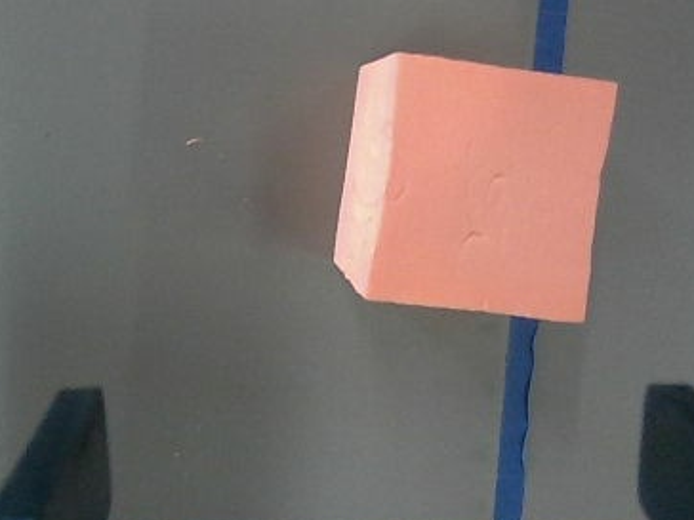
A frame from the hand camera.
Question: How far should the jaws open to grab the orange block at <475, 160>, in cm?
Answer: 7.3 cm

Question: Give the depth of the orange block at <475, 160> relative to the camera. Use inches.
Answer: 8.8 in

